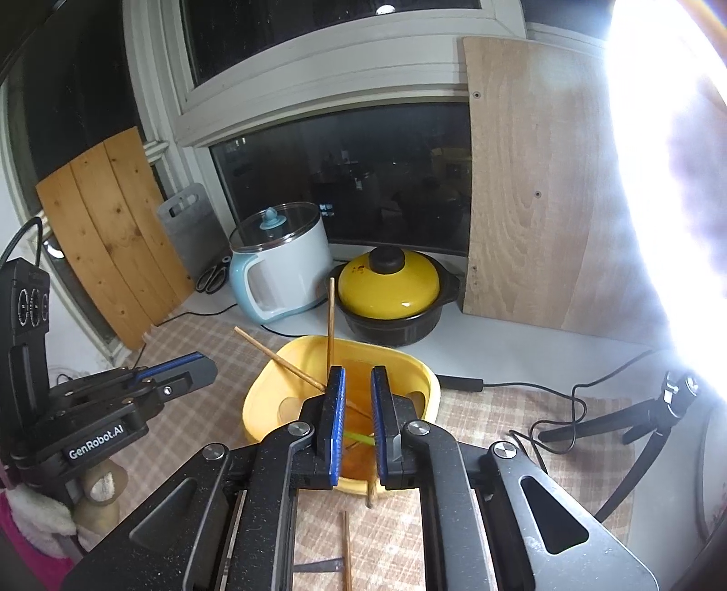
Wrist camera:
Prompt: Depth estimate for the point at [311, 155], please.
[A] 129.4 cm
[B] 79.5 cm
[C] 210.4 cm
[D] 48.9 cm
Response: [D]

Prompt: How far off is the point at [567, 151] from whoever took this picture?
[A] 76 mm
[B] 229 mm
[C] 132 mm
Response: [B]

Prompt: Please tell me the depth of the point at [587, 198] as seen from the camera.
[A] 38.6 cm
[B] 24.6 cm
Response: [B]

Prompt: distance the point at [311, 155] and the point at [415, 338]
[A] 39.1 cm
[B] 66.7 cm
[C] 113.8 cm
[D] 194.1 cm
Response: [A]

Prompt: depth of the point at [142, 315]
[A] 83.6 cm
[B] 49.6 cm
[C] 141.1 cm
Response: [B]

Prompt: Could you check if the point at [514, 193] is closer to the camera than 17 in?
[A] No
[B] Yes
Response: [B]

